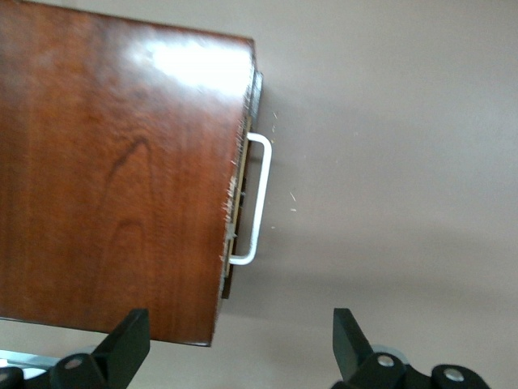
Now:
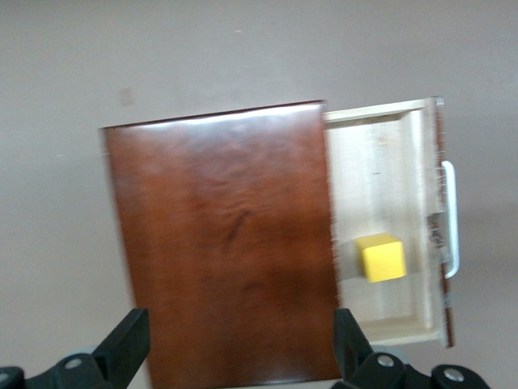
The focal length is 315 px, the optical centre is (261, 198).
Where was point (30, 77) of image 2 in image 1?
out of view
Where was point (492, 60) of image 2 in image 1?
[454, 74]
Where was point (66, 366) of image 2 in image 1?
on the gripper
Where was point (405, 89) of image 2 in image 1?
[363, 78]
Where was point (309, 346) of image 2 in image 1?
[178, 303]
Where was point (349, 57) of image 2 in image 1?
[316, 28]
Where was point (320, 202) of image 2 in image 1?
[223, 149]
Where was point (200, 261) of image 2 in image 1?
[78, 181]
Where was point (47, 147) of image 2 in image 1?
out of view
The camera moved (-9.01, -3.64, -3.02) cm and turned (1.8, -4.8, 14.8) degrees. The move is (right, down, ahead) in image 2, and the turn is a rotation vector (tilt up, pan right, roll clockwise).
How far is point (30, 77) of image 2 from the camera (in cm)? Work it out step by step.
In image 1: out of view, so can't triangulate
Depth by eye ≈ 56.0 cm
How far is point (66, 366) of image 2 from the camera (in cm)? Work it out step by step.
In image 1: it moves with the camera, so can't triangulate
Depth by eye ≈ 10.4 cm
